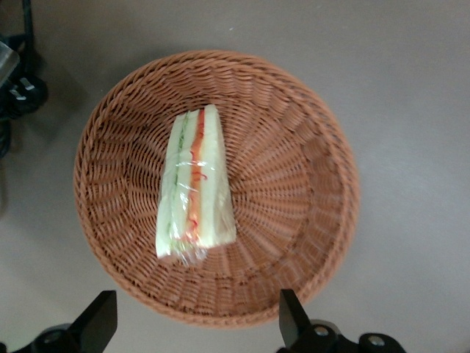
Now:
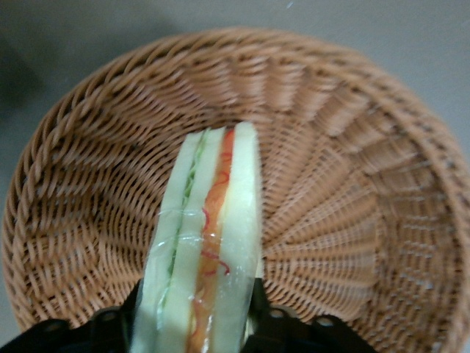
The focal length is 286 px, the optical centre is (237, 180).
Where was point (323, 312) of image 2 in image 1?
[274, 228]
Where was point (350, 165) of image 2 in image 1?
[280, 126]
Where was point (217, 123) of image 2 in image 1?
[192, 107]
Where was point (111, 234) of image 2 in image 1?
[135, 185]
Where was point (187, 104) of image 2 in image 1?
[173, 97]
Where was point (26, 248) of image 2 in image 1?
[86, 190]
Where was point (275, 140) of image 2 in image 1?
[229, 114]
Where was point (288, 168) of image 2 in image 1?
[239, 131]
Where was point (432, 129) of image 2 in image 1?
[307, 95]
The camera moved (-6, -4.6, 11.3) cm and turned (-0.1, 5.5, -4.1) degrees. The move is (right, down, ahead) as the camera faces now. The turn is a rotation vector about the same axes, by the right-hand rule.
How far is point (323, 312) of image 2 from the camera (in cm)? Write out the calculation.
Match in image 1: (274, 228)
Lens distortion: small
With the camera's turn undone = (274, 228) rotated by (0.1, -5.5, 4.1) degrees = (243, 229)
Parallax in y = 229 - 312 = -83 px
Pixels from centre = 229 - 180 = 49 px
Depth = (focal length · move down - pixels from centre · move ahead) / parallax = (286 · (-4.6) - 49 · 11.3) / (-83) = (-1315.6 - 553.7) / (-83) = -1869.3 / (-83) = 22.5 cm
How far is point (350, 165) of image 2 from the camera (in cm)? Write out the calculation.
Match in image 1: (280, 126)
Lens distortion: small
With the camera's turn undone = (280, 126) rotated by (0.1, -5.5, 4.1) degrees = (256, 128)
Parallax in x = 256 - 350 = -94 px
Pixels from centre = 256 - 237 = 19 px
Depth = (focal length · move right - pixels from centre · move ahead) / parallax = (286 · (-6) - 19 · 11.3) / (-94) = (-1716 - 214.7) / (-94) = -1930.7 / (-94) = 20.5 cm
